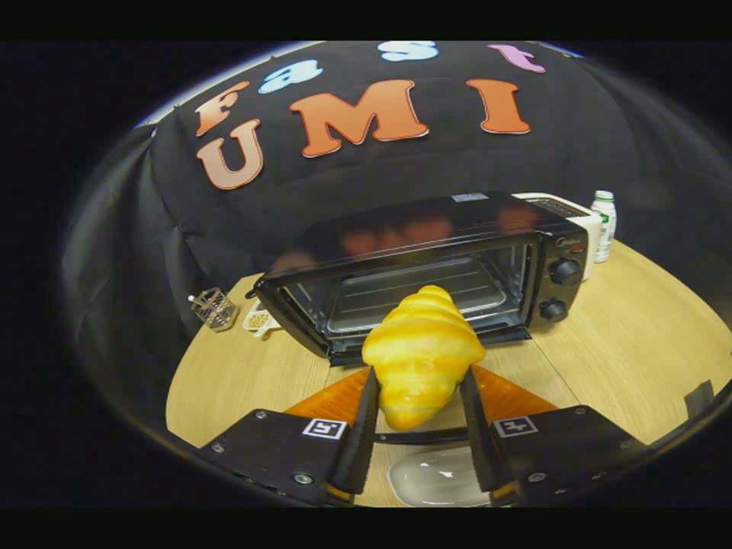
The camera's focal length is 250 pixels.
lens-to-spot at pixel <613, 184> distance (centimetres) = 55.3
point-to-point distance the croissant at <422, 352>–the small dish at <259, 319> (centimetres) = 52.5
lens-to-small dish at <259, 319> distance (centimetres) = 56.0
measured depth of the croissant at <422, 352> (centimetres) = 12.9
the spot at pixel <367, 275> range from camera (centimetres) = 47.2
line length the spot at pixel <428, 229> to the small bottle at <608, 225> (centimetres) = 38.9
